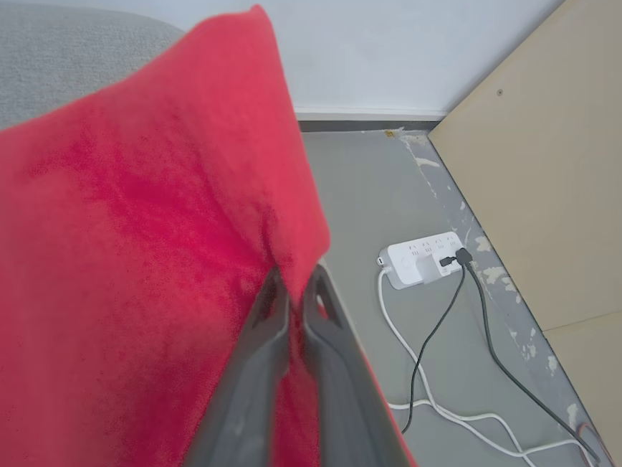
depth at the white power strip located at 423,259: 643 millimeters
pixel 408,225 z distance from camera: 696 millimeters
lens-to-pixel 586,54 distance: 565 millimeters
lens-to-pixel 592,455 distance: 575 millimeters
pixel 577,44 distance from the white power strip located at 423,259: 425 millimeters
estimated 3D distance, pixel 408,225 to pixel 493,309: 235 millimeters
